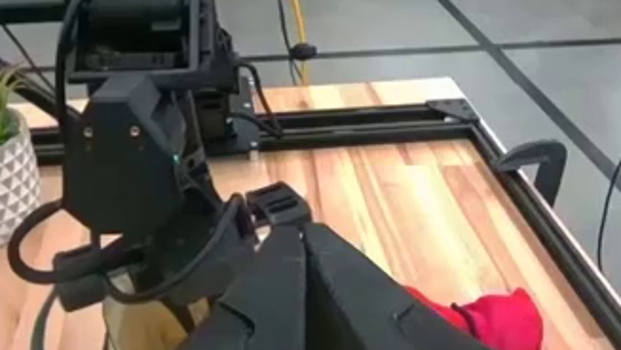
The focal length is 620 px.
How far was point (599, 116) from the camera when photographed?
2.697m

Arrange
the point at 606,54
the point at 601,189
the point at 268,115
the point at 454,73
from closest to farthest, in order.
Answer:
the point at 268,115 < the point at 601,189 < the point at 454,73 < the point at 606,54

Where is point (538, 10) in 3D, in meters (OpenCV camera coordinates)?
(1.307, -0.957, 3.678)

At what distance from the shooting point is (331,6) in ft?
12.114

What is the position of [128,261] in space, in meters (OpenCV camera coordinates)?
(-0.116, 0.055, 0.382)

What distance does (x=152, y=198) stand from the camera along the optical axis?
31.4cm

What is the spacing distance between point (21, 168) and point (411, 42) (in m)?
2.839

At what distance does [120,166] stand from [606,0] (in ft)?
13.532

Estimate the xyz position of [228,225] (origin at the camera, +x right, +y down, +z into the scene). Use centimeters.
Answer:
(-5.0, 3.0, 36.6)

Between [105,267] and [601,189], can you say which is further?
[601,189]

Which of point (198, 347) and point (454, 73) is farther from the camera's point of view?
point (454, 73)

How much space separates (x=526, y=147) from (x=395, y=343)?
797mm

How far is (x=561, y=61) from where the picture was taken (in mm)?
3138

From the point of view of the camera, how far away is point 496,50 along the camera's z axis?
10.595ft

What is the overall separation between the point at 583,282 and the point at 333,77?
2.354 m

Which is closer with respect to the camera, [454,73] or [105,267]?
[105,267]

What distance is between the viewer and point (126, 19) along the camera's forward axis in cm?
34.2

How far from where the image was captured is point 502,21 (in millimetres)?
3536

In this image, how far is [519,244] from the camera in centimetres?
73.1

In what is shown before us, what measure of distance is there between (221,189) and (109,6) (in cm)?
46.3

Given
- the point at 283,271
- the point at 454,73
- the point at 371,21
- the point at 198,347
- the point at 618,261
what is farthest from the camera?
the point at 371,21

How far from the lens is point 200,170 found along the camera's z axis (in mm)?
394

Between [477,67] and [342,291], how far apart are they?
3.130 metres
